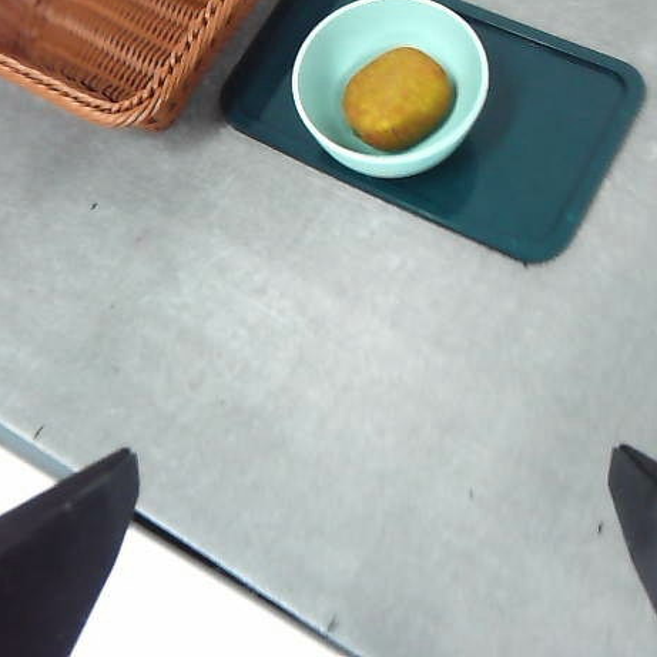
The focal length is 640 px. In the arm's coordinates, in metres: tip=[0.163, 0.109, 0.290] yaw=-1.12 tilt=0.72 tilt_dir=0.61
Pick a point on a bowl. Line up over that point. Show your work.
Bowl: at (324, 100)
Where the gripper would land: (431, 519)
Offset right in the picture ≈ -0.063 m
Offset up in the picture ≈ 0.259 m
Picture right, in the arm's axes = (cos(yaw), sin(yaw)) = (cos(-1.12), sin(-1.12)) = (0.436, -0.900)
Picture up, in the arm's axes = (-sin(yaw), cos(yaw)) = (0.900, 0.436)
Move = offset right × picture right + offset up × picture up = -0.063 × (0.436, -0.900) + 0.259 × (0.900, 0.436) = (0.206, 0.170) m
Target = tip + move = (0.163, 0.109) + (0.206, 0.170) = (0.369, 0.279) m
Length of the move = √(0.206² + 0.170²) = 0.267 m
Lined up before moving (within 0.02 m)? 0.267 ≥ 0.02, so no
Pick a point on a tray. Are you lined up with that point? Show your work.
Tray: at (549, 158)
Where the gripper would land: (431, 519)
Offset right in the picture ≈ 0.084 m
Offset up in the picture ≈ 0.231 m
Picture right, in the arm's axes = (cos(yaw), sin(yaw)) = (cos(-1.12), sin(-1.12)) = (0.436, -0.900)
Picture up, in the arm's axes = (-sin(yaw), cos(yaw)) = (0.900, 0.436)
Move = offset right × picture right + offset up × picture up = 0.084 × (0.436, -0.900) + 0.231 × (0.900, 0.436) = (0.245, 0.025) m
Target = tip + move = (0.163, 0.109) + (0.245, 0.025) = (0.408, 0.134) m
Length of the move = √(0.245² + 0.025²) = 0.246 m
Lined up (within 0.02 m)? 0.246 ≥ 0.02, so no
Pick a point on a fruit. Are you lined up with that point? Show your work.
Fruit: at (399, 97)
Where the gripper would land: (431, 519)
Offset right in the picture ≈ -0.013 m
Offset up in the picture ≈ 0.250 m
Picture right, in the arm's axes = (cos(yaw), sin(yaw)) = (cos(-1.12), sin(-1.12)) = (0.436, -0.900)
Picture up, in the arm's axes = (-sin(yaw), cos(yaw)) = (0.900, 0.436)
Move = offset right × picture right + offset up × picture up = -0.013 × (0.436, -0.900) + 0.250 × (0.900, 0.436) = (0.219, 0.121) m
Target = tip + move = (0.163, 0.109) + (0.219, 0.121) = (0.382, 0.230) m
Length of the move = √(0.219² + 0.121²) = 0.250 m
Lined up (within 0.02 m)? 0.250 ≥ 0.02, so no
